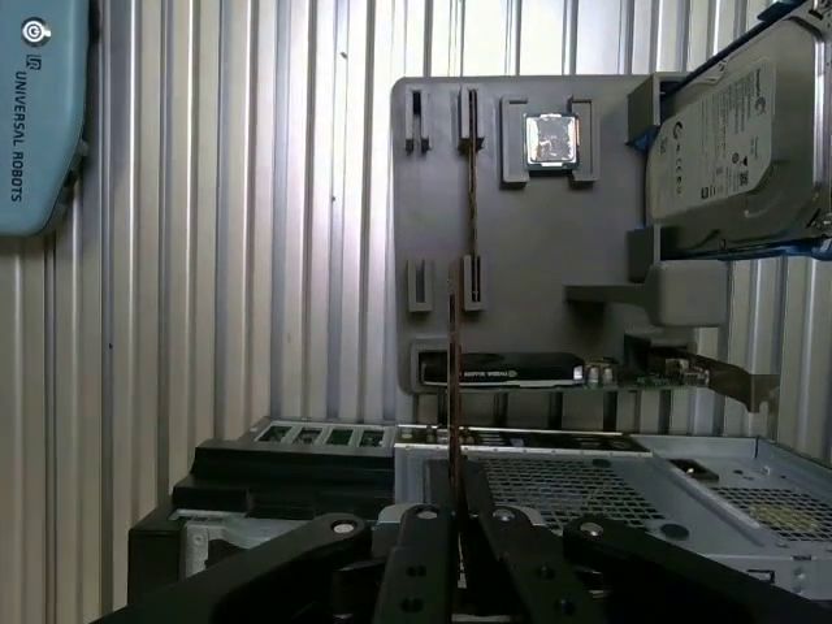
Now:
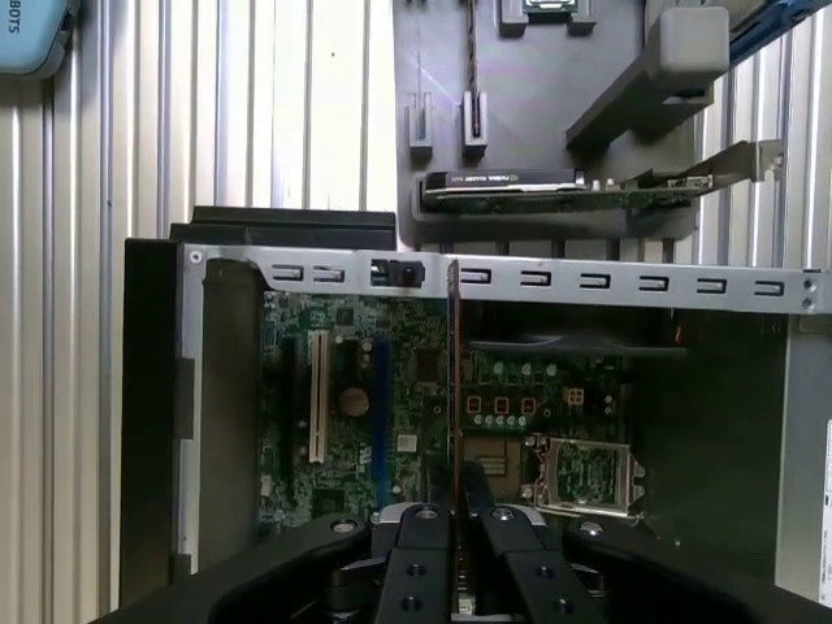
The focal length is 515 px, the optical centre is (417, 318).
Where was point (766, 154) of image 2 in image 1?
[761, 386]
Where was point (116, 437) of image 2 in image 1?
[119, 574]
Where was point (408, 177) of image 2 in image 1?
[407, 328]
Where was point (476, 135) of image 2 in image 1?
[475, 300]
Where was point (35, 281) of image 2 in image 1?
[38, 423]
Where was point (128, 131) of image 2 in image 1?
[128, 278]
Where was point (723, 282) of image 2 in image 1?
hidden
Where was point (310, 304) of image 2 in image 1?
hidden
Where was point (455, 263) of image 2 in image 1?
hidden
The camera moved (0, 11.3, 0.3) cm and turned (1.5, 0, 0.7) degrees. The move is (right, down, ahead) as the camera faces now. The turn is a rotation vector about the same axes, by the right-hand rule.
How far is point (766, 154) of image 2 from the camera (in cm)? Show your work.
Same point in image 1: (761, 386)
Lens distortion: small
With the camera's turn undone = (761, 386) rotated by (-1.5, 0, -0.7) degrees = (763, 396)
Shift in y = 396 - 154 = 242 px
Pixels from centre = 396 - 318 = 78 px
Depth = (focal length * move down - pixels from centre * move ahead) / shift = (515 * 11.3 - 78 * 0.3) / 242 = (5819.5 - 23.4) / 242 = 5796.1 / 242 = 24.0 cm
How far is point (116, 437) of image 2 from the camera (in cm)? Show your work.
Same point in image 1: (119, 574)
Lens distortion: small
With the camera's turn undone = (119, 574) rotated by (-1.5, 0, -0.7) degrees = (118, 595)
Shift in y = 595 - 437 = 158 px
Pixels from centre = 595 - 318 = 277 px
Depth = (focal length * move down - pixels from centre * move ahead) / shift = (515 * 11.3 - 277 * 0.3) / 158 = (5819.5 - 83.1) / 158 = 5736.4 / 158 = 36.3 cm
